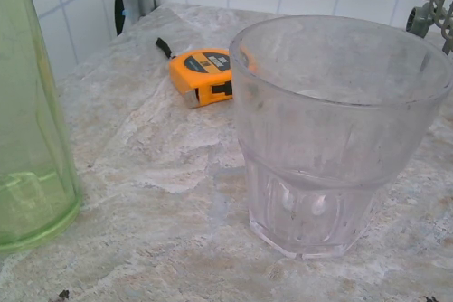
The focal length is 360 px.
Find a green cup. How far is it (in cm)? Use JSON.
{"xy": [7, 122], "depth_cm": 14.4}
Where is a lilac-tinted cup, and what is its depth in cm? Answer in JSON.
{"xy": [337, 131], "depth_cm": 11.4}
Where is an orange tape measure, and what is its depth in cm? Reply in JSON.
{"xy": [202, 72], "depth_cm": 27.2}
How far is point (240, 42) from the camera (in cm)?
14.2
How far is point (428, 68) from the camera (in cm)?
14.1
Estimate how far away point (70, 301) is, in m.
0.155
